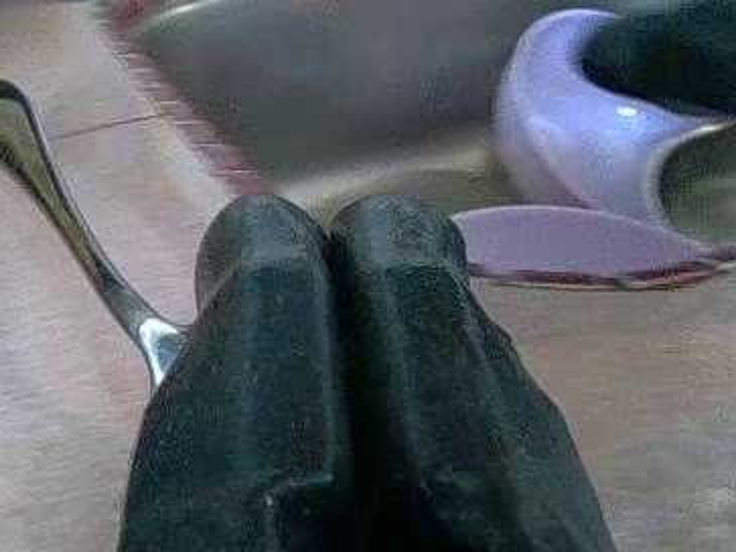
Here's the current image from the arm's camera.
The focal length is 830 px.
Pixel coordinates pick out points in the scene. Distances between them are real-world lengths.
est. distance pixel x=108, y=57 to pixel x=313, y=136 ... 0.201 meters
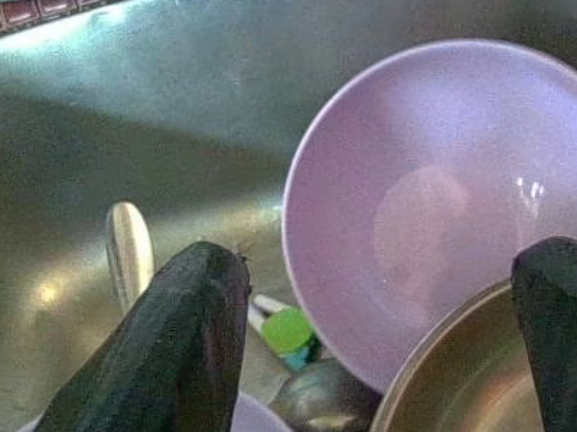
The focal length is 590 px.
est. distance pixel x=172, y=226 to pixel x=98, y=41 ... 0.117 meters
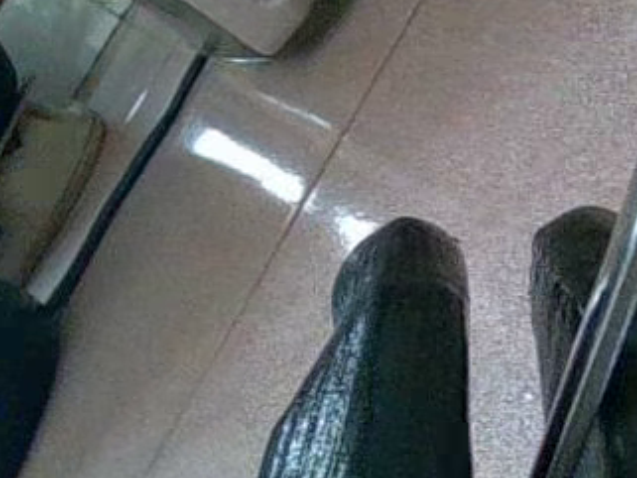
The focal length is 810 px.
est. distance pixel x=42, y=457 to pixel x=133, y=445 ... 0.094 meters
